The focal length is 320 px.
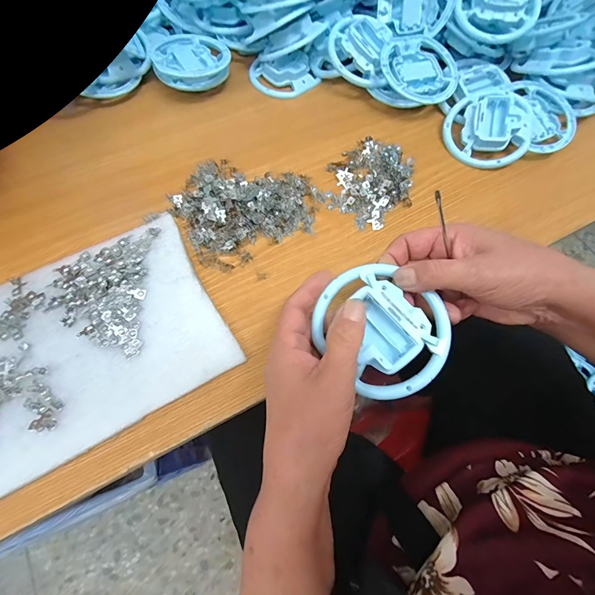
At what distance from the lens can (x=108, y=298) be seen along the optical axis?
30.7 centimetres

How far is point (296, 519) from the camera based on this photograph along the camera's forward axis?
18.7cm

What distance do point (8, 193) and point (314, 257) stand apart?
0.368 m

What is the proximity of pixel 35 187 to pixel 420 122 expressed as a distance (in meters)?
0.496

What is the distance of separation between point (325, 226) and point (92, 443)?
0.299 meters

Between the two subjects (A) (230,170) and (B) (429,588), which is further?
(A) (230,170)

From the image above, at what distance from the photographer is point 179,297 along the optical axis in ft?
1.019

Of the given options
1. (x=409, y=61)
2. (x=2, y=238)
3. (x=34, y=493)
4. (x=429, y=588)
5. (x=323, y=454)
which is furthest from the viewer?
(x=409, y=61)

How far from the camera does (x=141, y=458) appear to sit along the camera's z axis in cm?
26.2

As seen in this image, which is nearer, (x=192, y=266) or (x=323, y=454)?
(x=323, y=454)

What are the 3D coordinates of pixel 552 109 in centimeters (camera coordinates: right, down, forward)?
(34.0, -25.0, 42.1)

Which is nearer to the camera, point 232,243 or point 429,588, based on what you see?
point 429,588

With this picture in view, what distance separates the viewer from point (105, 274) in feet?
1.037

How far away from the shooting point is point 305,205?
1.185ft

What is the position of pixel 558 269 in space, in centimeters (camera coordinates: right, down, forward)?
(18.3, -2.0, 22.2)

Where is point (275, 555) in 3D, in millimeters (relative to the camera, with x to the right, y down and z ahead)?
(-13, 150, 185)

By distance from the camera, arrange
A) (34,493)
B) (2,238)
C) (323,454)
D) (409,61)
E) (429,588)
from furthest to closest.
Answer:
(409,61) > (2,238) > (34,493) > (429,588) > (323,454)

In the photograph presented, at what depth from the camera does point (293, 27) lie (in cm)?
42.3

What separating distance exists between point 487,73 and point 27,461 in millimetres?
669

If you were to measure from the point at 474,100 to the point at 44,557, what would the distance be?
4.604ft

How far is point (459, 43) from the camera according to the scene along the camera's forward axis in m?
0.438

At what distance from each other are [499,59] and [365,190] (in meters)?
0.312

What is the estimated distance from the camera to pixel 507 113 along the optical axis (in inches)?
15.32
